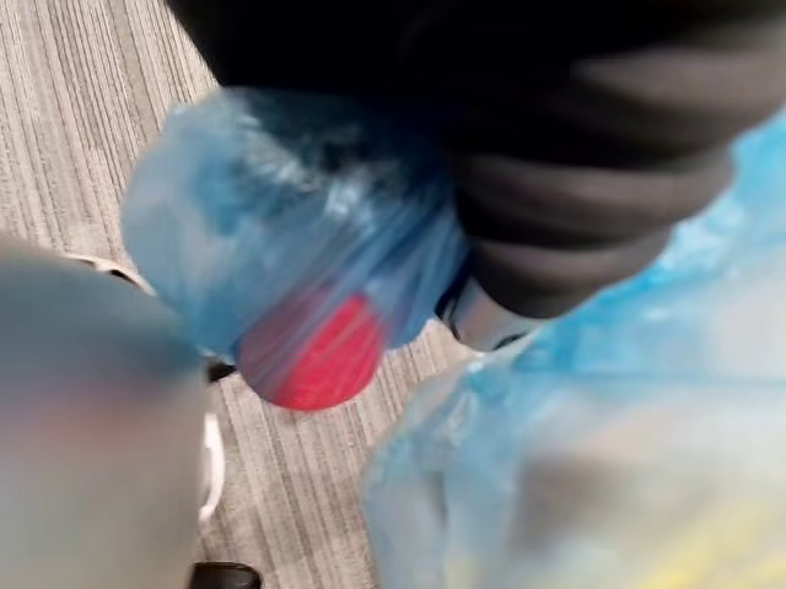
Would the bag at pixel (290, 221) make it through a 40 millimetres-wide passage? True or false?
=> false
